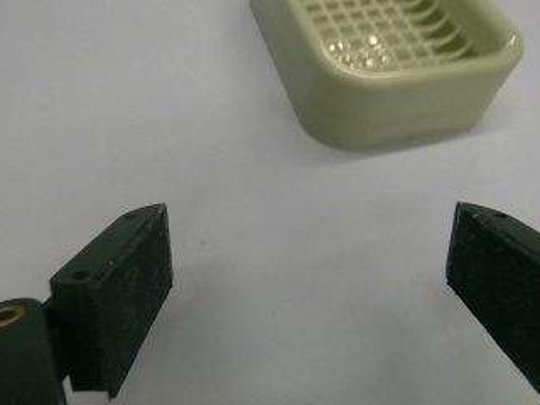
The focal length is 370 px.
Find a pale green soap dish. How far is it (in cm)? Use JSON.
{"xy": [361, 88], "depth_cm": 12.4}
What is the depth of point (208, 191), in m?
0.135
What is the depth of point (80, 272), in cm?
6.4
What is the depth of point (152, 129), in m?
0.150
